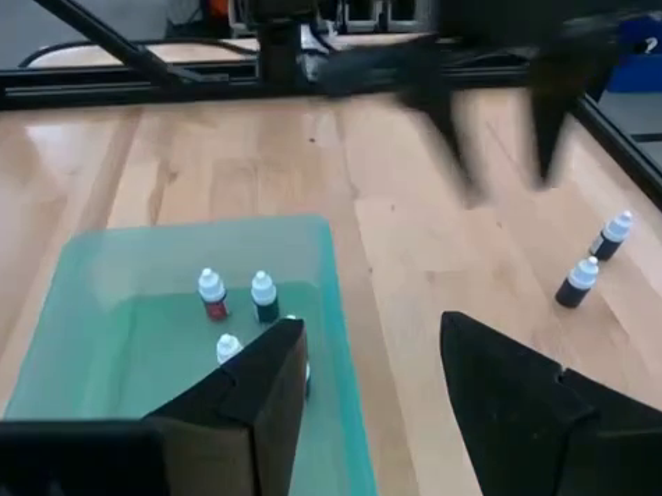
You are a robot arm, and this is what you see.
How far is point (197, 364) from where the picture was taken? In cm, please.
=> About 32.3 cm
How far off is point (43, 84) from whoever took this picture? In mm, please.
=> About 570 mm
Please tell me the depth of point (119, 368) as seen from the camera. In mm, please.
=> About 319 mm
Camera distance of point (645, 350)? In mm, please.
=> About 333 mm
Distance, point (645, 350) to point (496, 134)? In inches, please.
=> About 11.5 in
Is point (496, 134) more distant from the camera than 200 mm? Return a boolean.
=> True
